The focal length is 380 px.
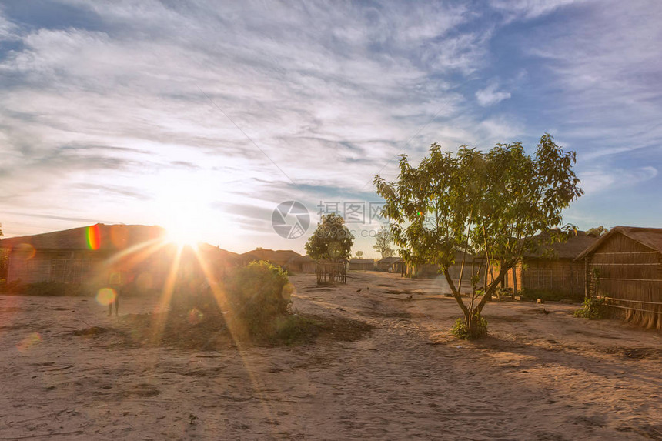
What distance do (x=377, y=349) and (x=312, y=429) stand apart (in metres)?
6.09

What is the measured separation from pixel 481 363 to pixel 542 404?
10.3 feet

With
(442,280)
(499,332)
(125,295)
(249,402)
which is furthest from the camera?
(442,280)

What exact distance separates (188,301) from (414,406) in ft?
38.4

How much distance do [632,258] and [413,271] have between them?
44.9 metres

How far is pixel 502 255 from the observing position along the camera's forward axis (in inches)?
476

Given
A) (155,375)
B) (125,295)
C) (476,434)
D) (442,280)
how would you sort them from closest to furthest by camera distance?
1. (476,434)
2. (155,375)
3. (125,295)
4. (442,280)

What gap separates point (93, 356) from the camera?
9.36 m

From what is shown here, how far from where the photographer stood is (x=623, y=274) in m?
17.1

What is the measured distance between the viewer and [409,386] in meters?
7.95

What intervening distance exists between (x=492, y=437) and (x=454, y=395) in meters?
2.00

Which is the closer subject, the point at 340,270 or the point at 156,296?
the point at 156,296

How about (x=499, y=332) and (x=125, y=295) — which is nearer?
(x=499, y=332)

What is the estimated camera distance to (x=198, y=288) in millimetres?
15992

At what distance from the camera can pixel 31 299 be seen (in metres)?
22.0

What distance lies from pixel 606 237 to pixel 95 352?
68.6 ft

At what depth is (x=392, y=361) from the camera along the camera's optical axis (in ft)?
33.2

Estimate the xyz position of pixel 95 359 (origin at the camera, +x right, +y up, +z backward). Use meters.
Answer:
(-5.56, -3.28, -9.06)

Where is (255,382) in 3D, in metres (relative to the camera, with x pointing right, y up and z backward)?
(-1.54, -3.33, -7.88)

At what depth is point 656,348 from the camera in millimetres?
11172

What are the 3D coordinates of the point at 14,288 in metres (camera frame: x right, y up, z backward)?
(-20.85, -4.51, -25.31)

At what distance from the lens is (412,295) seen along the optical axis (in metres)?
30.5

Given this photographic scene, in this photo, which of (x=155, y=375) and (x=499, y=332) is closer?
(x=155, y=375)
